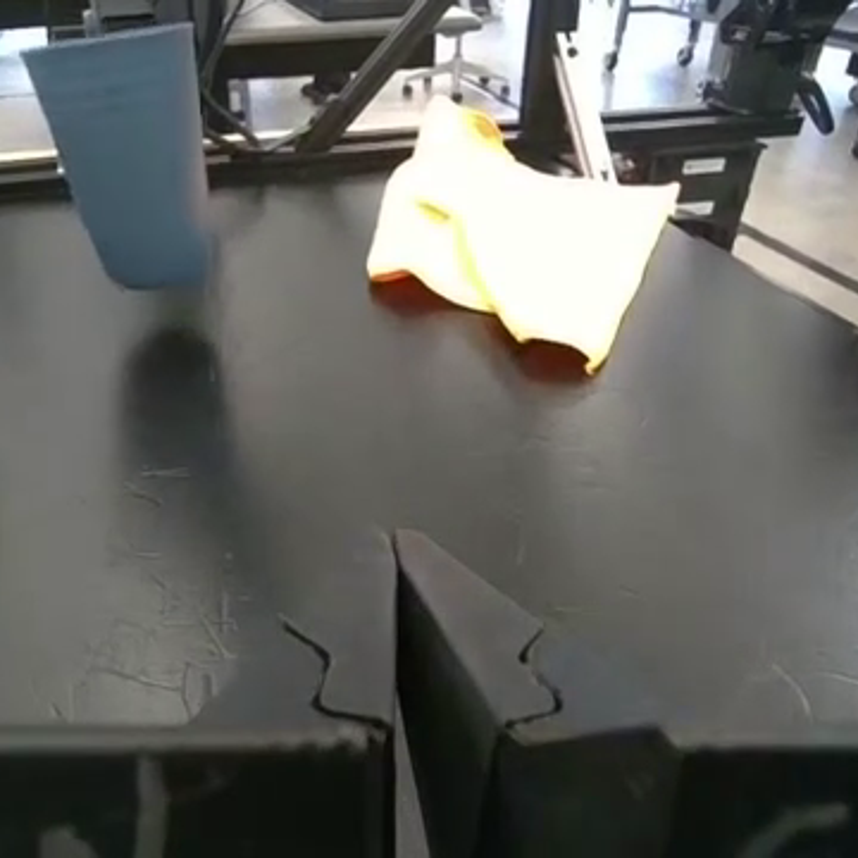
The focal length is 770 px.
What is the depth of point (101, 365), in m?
0.414
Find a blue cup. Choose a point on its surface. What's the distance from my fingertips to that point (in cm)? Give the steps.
Where the fingertips would meet: at (392, 571), depth ≈ 11.0 cm
Blue cup: at (115, 82), depth ≈ 36.4 cm
Ahead = object depth − fingertip depth = 36.4 − 11.0 = 25.4 cm
Right of the fingertips ≈ -10.8 cm
Down from the fingertips ≈ -18.8 cm
Distance = √(ahead² + right² + down²) = √(25.4² + (-10.8)² + (-18.8)²) = 33.4 cm
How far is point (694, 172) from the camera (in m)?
0.765
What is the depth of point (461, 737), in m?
0.071
